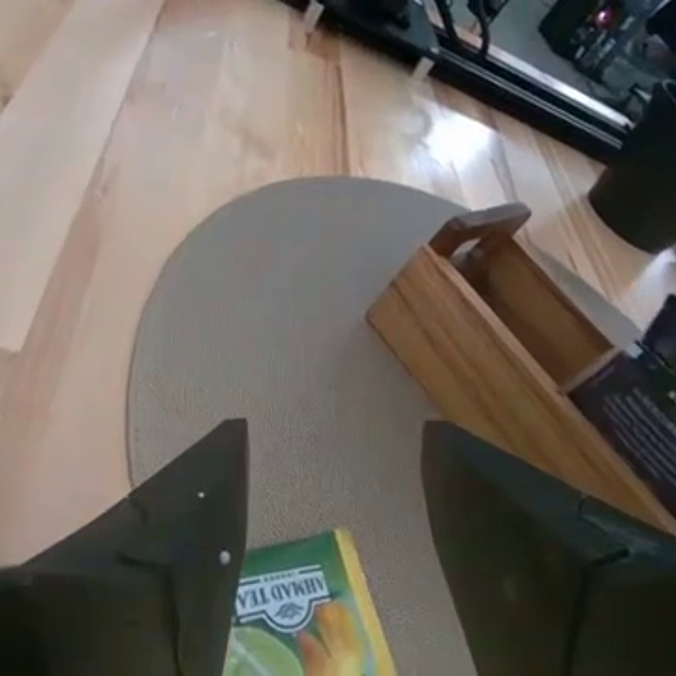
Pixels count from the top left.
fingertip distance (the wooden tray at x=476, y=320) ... 16 cm
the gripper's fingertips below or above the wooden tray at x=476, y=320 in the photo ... below
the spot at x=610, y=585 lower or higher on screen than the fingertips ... lower
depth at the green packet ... 18 cm
